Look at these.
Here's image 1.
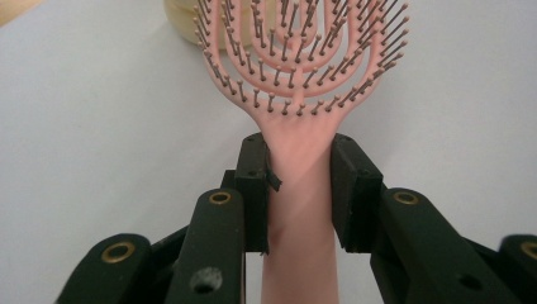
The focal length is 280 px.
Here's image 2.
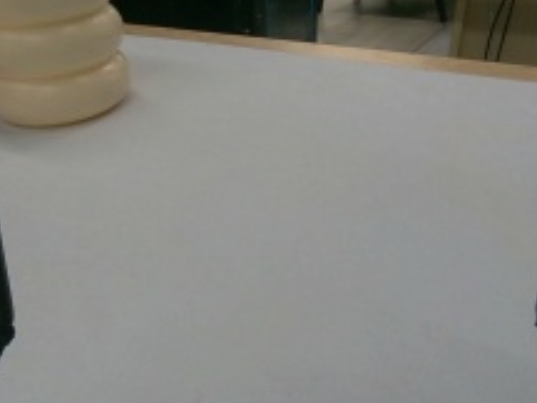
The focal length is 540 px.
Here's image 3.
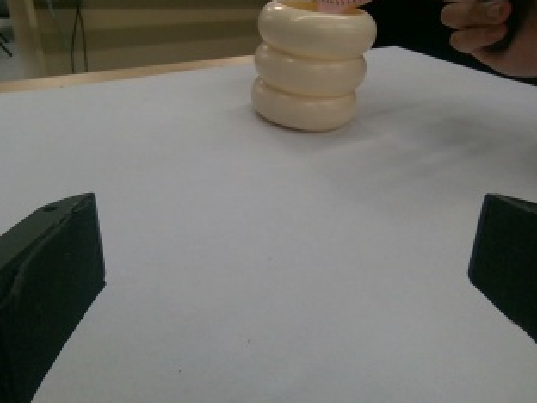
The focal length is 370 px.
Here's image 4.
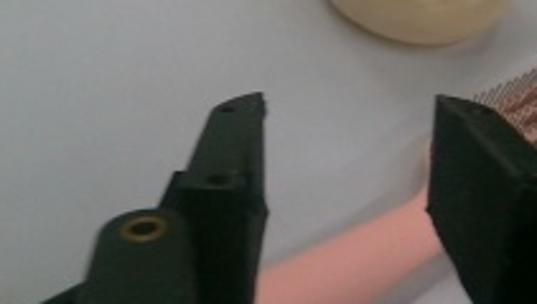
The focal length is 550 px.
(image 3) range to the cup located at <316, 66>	308 millimeters
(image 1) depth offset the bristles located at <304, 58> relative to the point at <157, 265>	29 millimeters
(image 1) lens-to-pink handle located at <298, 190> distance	95 millimeters
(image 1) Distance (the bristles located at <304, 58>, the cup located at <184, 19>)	151 millimeters
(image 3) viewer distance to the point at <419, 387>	152 millimeters
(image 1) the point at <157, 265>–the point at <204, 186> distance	109 millimeters
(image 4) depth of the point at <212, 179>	79 millimeters
